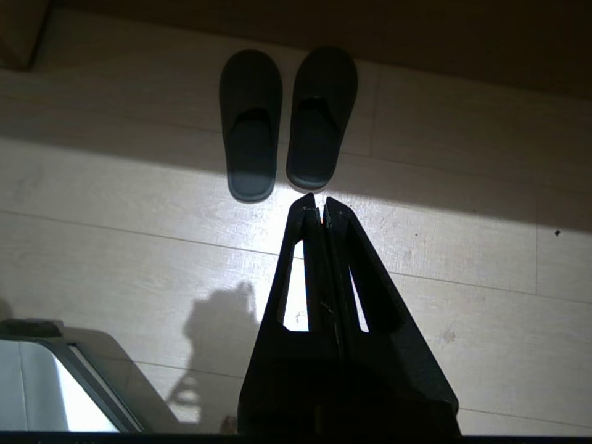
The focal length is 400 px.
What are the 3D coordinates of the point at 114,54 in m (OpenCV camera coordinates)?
(-0.325, -0.299, 0.704)

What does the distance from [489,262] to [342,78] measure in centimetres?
40.2

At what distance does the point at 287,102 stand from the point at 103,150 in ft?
1.068

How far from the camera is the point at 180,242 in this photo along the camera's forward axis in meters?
0.644

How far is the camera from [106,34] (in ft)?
2.332

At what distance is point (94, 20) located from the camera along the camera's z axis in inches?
28.12

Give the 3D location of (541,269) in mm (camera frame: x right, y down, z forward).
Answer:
(419, 82, 682)

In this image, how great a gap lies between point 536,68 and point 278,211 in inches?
22.60

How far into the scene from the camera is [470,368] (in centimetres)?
63.6

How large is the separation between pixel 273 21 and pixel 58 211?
1.663 feet

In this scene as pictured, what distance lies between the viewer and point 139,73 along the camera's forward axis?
0.699 meters

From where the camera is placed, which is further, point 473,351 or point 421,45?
point 421,45

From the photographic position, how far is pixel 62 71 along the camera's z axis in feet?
2.260

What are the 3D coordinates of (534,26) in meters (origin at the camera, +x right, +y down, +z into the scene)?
(0.471, -0.386, 0.789)

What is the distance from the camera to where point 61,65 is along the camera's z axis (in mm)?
691

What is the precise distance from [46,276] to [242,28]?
545mm

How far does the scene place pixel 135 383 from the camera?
23.28 inches

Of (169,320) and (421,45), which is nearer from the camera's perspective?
(169,320)

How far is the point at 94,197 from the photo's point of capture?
648 mm

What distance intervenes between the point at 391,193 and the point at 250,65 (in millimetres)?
331
